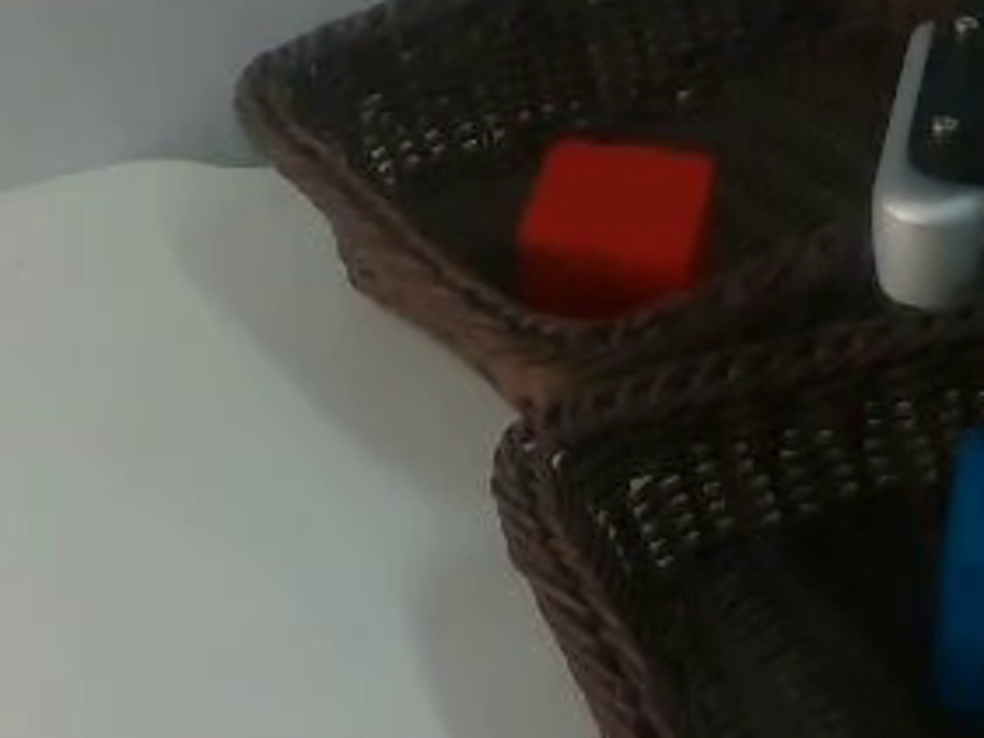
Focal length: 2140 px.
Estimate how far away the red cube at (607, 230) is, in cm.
60.2
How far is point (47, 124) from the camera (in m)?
0.738
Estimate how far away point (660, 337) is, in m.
0.568
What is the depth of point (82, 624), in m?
0.587
